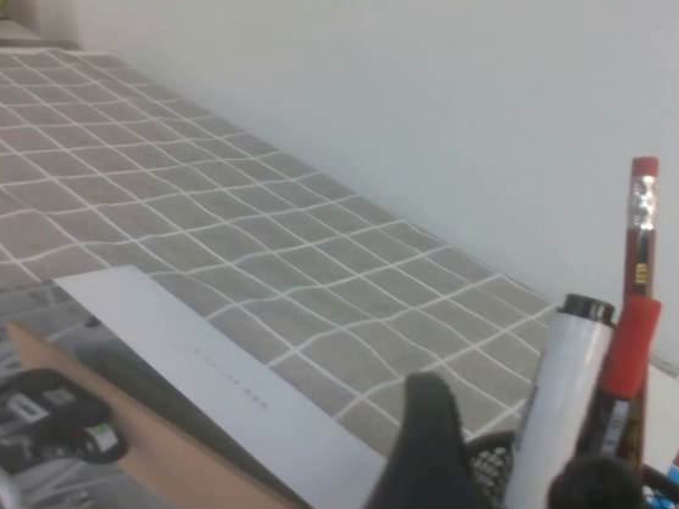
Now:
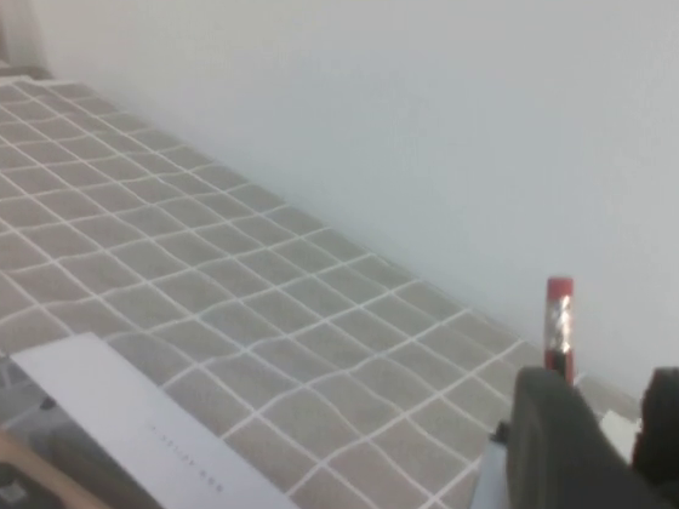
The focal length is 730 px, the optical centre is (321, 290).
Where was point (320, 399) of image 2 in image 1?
[357, 342]
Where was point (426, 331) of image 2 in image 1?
[459, 291]
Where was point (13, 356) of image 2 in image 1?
[57, 280]
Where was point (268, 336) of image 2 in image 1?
[304, 285]
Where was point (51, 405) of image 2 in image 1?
[96, 324]
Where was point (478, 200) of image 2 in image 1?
[514, 163]
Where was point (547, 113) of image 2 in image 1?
[589, 72]
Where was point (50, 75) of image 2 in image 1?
[81, 48]
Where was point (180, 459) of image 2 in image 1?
[223, 380]
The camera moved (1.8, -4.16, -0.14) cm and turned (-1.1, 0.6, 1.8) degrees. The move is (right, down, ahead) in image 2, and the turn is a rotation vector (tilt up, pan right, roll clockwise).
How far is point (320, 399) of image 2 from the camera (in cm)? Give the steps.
In image 1: (357, 342)
Lens distortion: small
Corrected for the turn = (357, 342) rotated by (1.1, -0.6, -1.8) degrees = (351, 327)
Parallax in y = 327 - 399 = -72 px
Pixels from centre = 327 - 290 = 37 px
Depth = (focal length × move down - pixels from centre × move ahead) / parallax = (730 × (-4.16) - 37 × (-0.14)) / (-72) = (-3036.8 - (-5.18)) / (-72) = -3031.62 / (-72) = 42.1 cm
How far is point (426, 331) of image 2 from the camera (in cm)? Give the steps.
In image 1: (459, 291)
Lens distortion: small
Corrected for the turn = (459, 291) rotated by (1.1, -0.6, -1.8) degrees = (451, 273)
Parallax in y = 273 - 331 = -58 px
Pixels from centre = 273 - 290 = -17 px
Depth = (focal length × move down - pixels from centre × move ahead) / parallax = (730 × (-4.16) - (-17) × (-0.14)) / (-58) = (-3036.8 - 2.38) / (-58) = -3039.18 / (-58) = 52.4 cm
